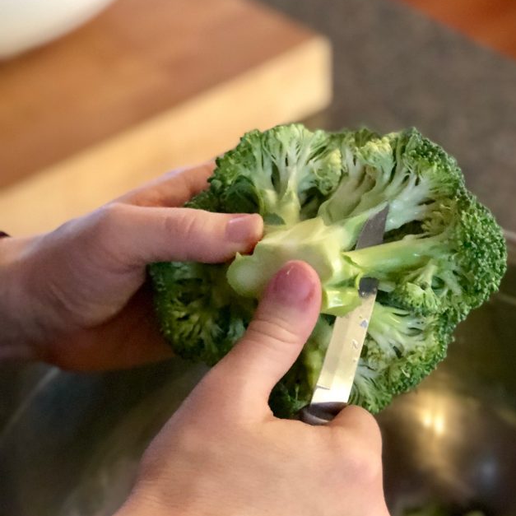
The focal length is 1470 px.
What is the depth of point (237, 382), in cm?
55.2
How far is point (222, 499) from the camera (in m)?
0.53
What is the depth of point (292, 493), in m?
0.55
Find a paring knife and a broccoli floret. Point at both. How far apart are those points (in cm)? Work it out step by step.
Paring knife: at (346, 339), depth ≈ 58.9 cm
Broccoli floret: at (324, 235), depth ≈ 58.5 cm
Offset across the image ≈ 4.2 cm
Depth offset = 58.9 - 58.5 = 0.4 cm
Straight-line distance = √(offset across the image² + depth offset²) = √(4.2² + 0.4²) = 4.2 cm
